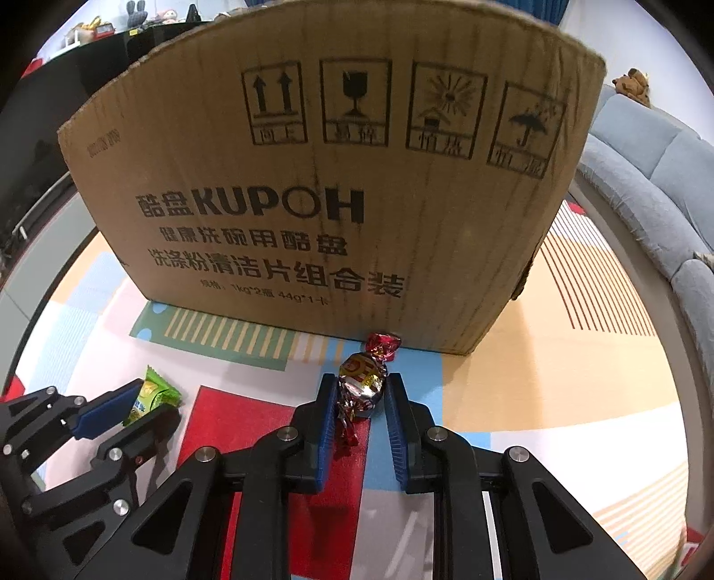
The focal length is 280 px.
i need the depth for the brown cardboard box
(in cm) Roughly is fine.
7
